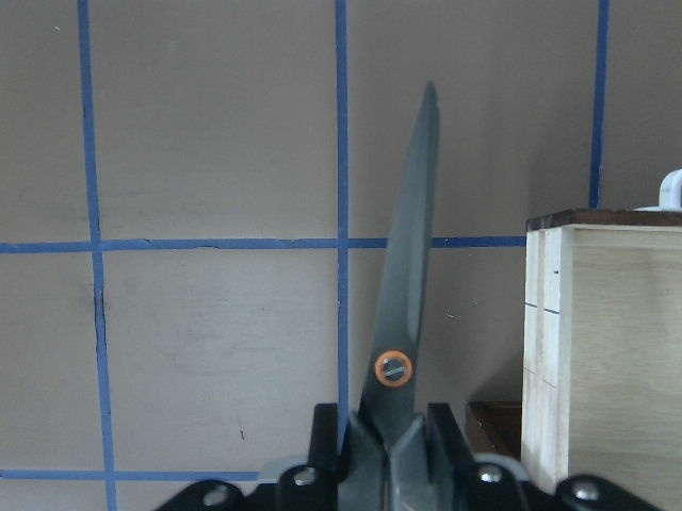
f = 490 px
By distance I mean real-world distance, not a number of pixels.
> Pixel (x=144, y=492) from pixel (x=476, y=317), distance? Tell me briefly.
Straight-line distance, pixel (x=144, y=492) to pixel (x=476, y=317): 385mm.
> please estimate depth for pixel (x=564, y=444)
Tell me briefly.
The image puts pixel (x=564, y=444) at a depth of 319mm.
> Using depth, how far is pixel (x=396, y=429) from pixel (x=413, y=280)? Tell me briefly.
Straight-line distance, pixel (x=396, y=429) to pixel (x=413, y=280): 43mm.
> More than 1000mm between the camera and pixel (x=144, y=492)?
No
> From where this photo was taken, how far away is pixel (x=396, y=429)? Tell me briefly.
In this image, the depth of pixel (x=396, y=429) is roughly 140mm.
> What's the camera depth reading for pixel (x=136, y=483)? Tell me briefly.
Pixel (x=136, y=483) appears at a camera distance of 508mm.
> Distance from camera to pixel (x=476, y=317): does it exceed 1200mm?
No
